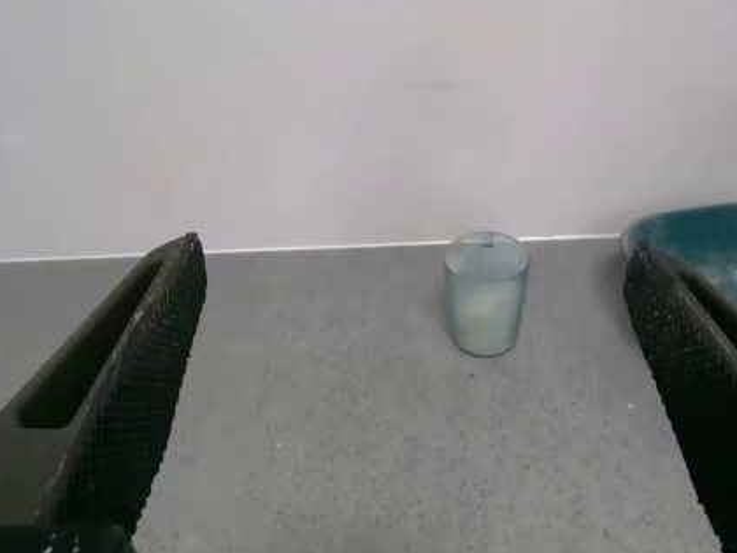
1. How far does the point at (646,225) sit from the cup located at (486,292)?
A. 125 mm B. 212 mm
B.
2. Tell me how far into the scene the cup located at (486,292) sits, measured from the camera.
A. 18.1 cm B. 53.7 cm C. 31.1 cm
B.
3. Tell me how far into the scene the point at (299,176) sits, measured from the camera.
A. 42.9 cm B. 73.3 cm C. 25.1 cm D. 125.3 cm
B.
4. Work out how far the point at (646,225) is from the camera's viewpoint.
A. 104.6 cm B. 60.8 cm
B.
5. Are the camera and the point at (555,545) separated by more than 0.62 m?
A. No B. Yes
A.
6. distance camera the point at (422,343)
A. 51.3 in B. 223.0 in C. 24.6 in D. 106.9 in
C.
